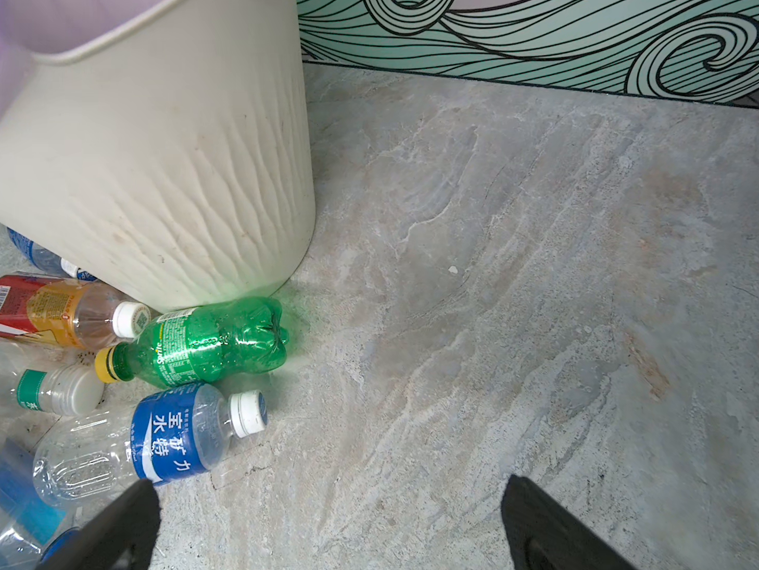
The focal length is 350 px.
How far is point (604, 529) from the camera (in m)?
0.25
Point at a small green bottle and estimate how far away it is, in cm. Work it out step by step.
Pixel: (212, 342)
Opposite edges: (183, 310), (197, 381)
Size in the image = √((197 - 183)² + (381 - 310)²) = 72 px
Real size ≈ 5.5 cm
Depth = focal length × real size / size in the image = 350 × 5.5 / 72 = 26.7 cm
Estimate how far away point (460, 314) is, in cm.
32.5
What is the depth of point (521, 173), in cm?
37.8
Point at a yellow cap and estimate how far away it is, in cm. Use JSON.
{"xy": [104, 357], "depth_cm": 30.0}
